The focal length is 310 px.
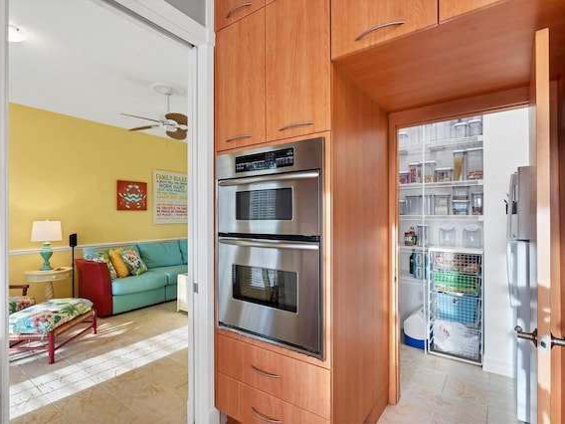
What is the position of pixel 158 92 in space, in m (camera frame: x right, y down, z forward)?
(-1.41, -1.37, 3.62)

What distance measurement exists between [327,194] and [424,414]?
1.70m

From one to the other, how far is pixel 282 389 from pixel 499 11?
179 cm

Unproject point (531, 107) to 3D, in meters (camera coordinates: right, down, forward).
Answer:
(1.01, -0.42, 1.24)

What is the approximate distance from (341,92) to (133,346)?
10.3ft

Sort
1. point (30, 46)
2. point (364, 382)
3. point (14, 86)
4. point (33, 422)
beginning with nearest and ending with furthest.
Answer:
point (364, 382)
point (33, 422)
point (30, 46)
point (14, 86)

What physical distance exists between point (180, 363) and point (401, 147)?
118 inches

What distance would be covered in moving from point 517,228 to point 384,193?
3.02ft

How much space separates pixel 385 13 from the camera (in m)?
1.24

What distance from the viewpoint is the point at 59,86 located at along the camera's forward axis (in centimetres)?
347

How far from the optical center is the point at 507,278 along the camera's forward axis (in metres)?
2.46

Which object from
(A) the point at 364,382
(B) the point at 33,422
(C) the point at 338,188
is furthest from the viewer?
(B) the point at 33,422

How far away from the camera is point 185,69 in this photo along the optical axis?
10.2 ft

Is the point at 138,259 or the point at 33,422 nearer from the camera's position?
the point at 33,422

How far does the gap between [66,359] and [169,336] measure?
0.92 metres

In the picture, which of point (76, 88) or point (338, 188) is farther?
point (76, 88)

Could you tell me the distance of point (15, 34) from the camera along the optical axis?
2.46m

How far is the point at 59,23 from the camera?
2.34 metres

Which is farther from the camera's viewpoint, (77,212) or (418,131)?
(77,212)

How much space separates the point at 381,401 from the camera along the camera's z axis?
79.3 inches

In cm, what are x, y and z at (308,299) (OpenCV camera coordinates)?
(12, 40, 144)

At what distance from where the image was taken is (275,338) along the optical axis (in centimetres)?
156

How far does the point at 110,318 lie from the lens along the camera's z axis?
4098 millimetres
